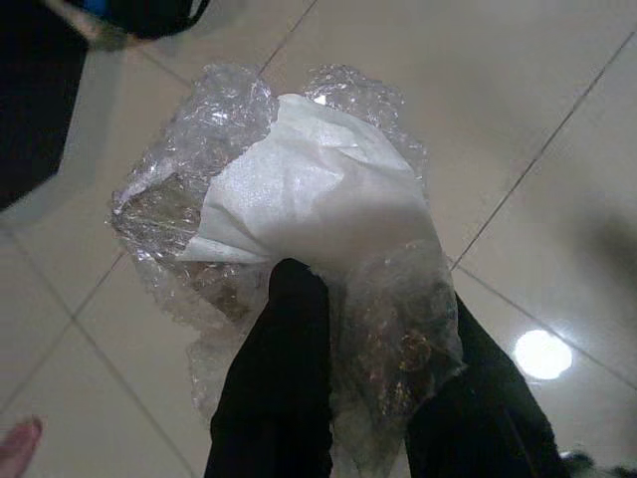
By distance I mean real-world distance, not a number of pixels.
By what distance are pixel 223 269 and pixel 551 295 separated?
1.992ft

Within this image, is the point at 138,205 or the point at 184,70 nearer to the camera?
the point at 138,205

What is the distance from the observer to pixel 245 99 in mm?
95

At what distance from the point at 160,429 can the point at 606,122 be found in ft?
2.977

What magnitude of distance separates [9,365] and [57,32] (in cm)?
76.4

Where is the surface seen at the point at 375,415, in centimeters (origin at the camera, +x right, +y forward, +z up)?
(0.9, 6.9, -3.1)

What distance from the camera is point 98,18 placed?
98.4 centimetres

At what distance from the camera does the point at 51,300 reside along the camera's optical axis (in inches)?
33.05

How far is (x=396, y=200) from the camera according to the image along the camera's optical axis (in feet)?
0.272

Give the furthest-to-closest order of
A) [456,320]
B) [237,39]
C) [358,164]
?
[237,39]
[358,164]
[456,320]

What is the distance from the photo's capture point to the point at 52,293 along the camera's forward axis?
842mm

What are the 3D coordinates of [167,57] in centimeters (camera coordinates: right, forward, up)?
(-35.3, 91.0, 40.6)

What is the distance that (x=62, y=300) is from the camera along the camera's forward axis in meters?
0.833

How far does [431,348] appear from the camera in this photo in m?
0.061

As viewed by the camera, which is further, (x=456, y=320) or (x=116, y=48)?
(x=116, y=48)

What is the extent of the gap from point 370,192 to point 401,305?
0.027m

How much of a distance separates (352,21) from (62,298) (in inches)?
32.81

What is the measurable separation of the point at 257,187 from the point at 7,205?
3.619 feet

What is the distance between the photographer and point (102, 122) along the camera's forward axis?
913 mm

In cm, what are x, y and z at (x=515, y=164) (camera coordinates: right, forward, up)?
(30.7, 63.9, 11.3)

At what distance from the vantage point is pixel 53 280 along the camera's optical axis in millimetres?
847

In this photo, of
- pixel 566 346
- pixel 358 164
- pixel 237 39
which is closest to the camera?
pixel 358 164

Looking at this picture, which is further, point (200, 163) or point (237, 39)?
point (237, 39)
